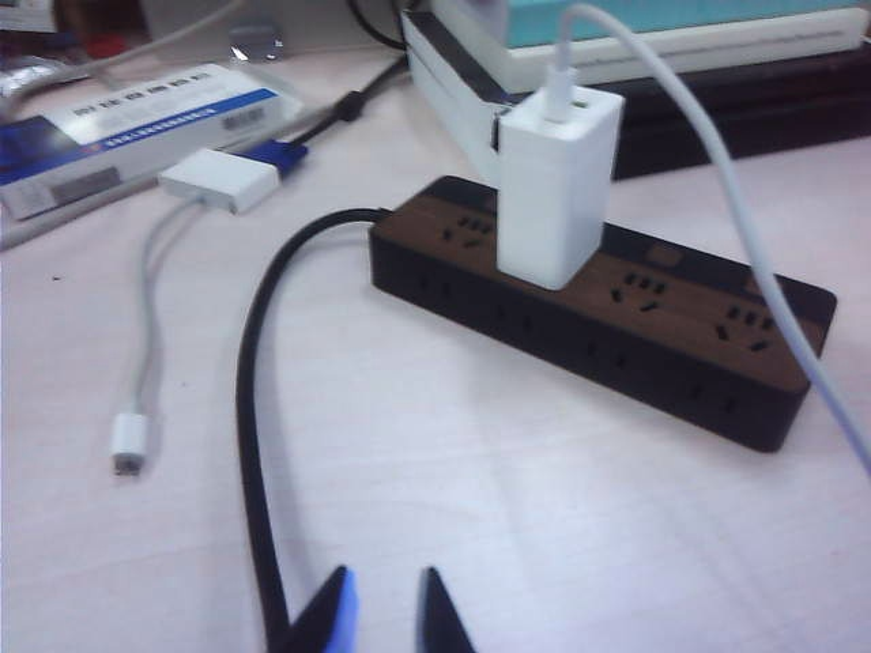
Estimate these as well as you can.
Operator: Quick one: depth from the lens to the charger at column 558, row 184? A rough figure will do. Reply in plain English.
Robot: The z-distance from the camera to the charger at column 558, row 184 is 228mm.
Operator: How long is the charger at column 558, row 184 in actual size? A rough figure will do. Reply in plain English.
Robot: A ruler laid along the charger at column 558, row 184 would read about 84mm.
